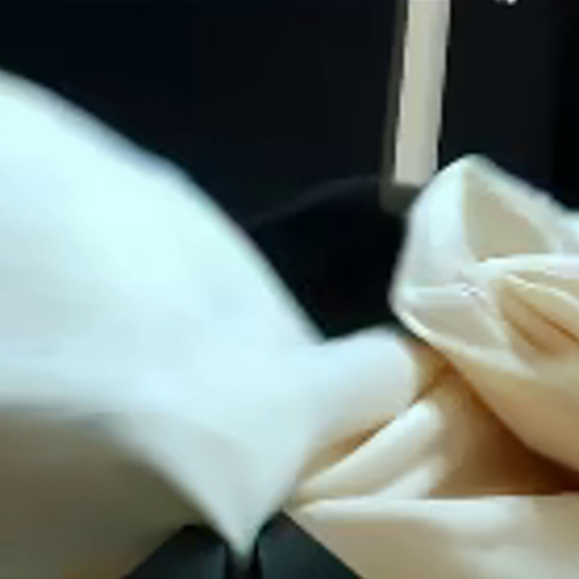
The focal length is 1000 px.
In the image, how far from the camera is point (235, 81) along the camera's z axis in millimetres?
360

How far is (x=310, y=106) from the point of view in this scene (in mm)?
377

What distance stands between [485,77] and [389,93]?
0.055m

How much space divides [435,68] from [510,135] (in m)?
0.049

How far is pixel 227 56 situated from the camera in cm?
35.8

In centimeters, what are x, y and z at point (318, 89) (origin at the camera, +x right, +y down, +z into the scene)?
(1.1, -7.4, 37.9)

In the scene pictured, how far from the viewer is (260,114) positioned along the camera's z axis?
1.197ft

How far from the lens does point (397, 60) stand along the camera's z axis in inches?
15.85

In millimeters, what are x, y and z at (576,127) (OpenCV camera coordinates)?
(129, -73, 464)

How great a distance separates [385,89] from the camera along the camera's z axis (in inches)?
15.64

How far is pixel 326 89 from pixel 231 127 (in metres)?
0.045

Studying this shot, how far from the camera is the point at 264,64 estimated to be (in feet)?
1.205

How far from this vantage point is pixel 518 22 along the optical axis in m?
0.445

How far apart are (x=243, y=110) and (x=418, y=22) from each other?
93 mm

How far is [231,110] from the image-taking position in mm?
359

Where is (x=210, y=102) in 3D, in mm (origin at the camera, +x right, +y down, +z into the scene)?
(-28, -65, 354)
